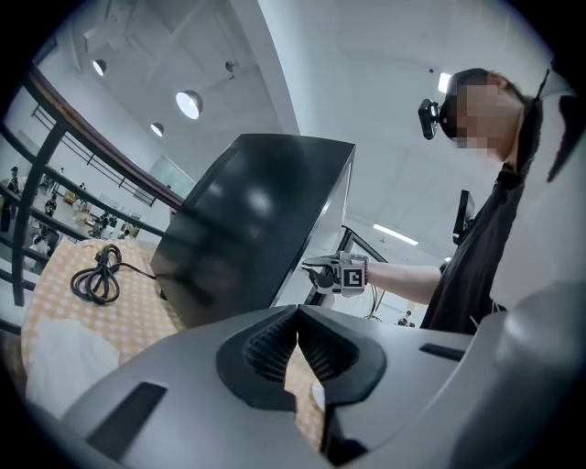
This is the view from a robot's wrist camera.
(1) How far would I have to move to get from the spot at 257,281 to the spot at 203,167 in a straight line in m?
Solution: around 5.061 m
(2) distance from camera to the spot at 231,194 in m?
Solution: around 0.260 m
(3) What's the distance from my viewpoint to the spot at 203,279 in m?
Solution: around 0.208 m
(4) Depth check: is the spot at 178,213 in front of the spot at 203,167 from the camera's point of view? True or false?
Solution: true
